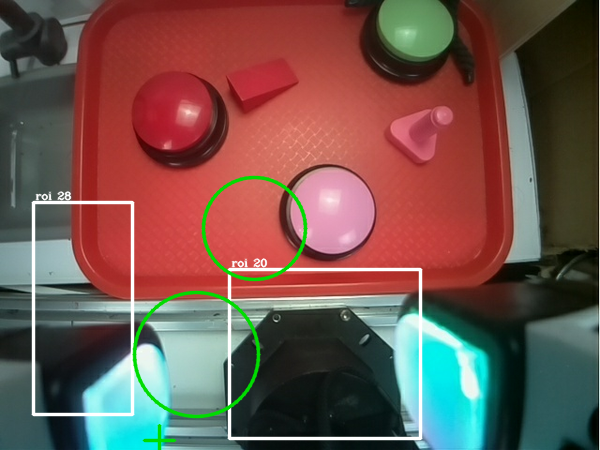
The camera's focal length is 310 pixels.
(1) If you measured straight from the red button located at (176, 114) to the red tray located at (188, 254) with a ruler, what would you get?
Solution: My estimate is 12.1 centimetres.
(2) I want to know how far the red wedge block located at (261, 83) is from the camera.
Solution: Roughly 27.7 centimetres from the viewpoint.
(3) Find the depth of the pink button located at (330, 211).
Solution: 25.1 centimetres, roughly.
